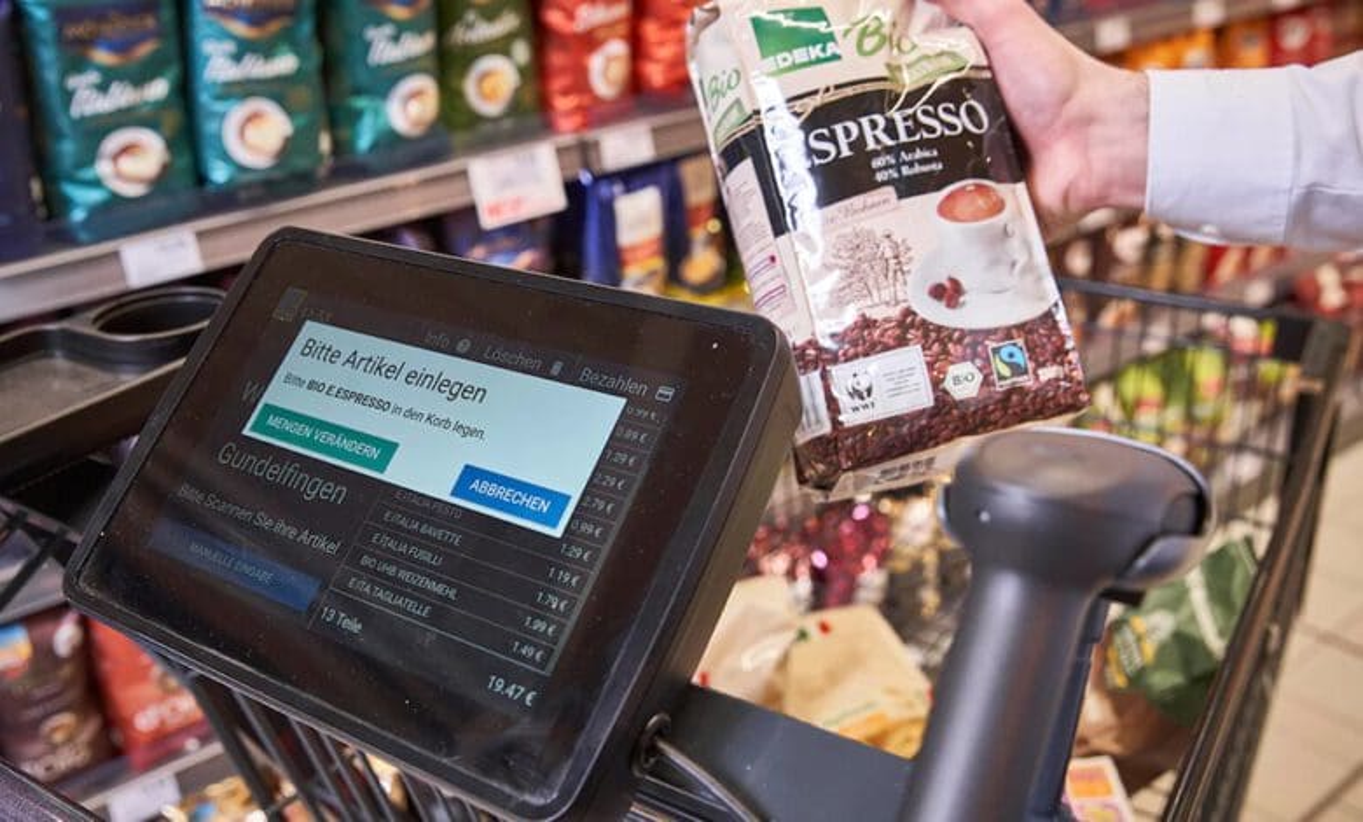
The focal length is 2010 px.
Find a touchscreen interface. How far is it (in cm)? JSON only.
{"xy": [418, 488], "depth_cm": 83.2}
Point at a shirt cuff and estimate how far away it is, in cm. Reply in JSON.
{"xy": [1220, 154], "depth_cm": 111.5}
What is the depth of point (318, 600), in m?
0.827
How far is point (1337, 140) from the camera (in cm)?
110.9
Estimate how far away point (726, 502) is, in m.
0.785
